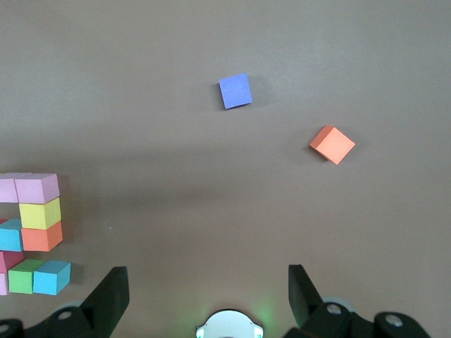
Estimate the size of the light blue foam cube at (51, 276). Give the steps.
Real span ≈ 8.4 cm
Endpoints: (50, 294), (53, 261)
Span in pixels = √((53 - 50)² + (294 - 261)²) = 33 px
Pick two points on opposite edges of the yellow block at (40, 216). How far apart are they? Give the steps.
Real span ≈ 6.3 cm
Endpoints: (39, 204), (43, 229)
Span in pixels = √((43 - 39)² + (229 - 204)²) = 25 px
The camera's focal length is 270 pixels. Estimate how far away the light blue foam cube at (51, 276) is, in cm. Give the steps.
Distance from the camera = focal length · real span / span in pixels = 270 · 8.4 / 33 = 68.7 cm
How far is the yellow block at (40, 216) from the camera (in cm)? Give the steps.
Distance from the camera = focal length · real span / span in pixels = 270 · 6.3 / 25 = 68.0 cm
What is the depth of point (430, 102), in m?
0.61
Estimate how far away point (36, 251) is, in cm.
66.6
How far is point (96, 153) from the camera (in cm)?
66.8
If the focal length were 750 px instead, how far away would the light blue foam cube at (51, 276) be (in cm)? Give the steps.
Distance from the camera = focal length · real span / span in pixels = 750 · 8.4 / 33 = 190.9 cm
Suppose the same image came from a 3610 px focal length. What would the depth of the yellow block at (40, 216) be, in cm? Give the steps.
Distance from the camera = focal length · real span / span in pixels = 3610 · 6.3 / 25 = 909.7 cm
